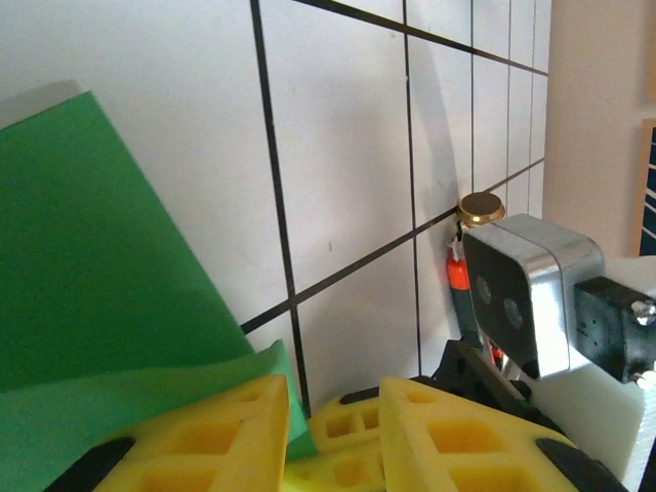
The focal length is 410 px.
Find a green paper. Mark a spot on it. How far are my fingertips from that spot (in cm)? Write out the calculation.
Where the fingertips would meet: pixel (332, 396), depth ~ 9.4 cm
Green paper: pixel (106, 291), depth ~ 8.9 cm
Forward = object depth - fingertip depth = 8.9 - 9.4 = -0.5 cm
Right of the fingertips ~ -5.0 cm
Down from the fingertips ~ -2.5 cm
Straight-line distance = sqrt(forward**2 + right**2 + down**2) = sqrt((-0.5)**2 + (-5.0)**2 + (-2.5)**2) = 5.6 cm
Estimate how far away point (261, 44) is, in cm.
12.1
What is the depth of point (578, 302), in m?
0.107
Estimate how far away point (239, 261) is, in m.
0.122
